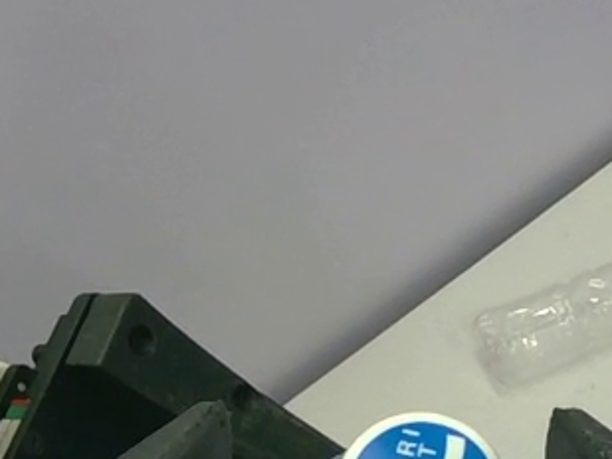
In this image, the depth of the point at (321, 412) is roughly 80.1 centimeters.
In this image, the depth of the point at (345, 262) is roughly 79.0 centimeters.
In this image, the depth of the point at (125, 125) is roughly 61.7 centimeters.
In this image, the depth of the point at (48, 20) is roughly 55.8 centimeters.
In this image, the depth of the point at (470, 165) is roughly 81.7 centimeters.
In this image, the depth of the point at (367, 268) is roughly 80.8 centimeters.
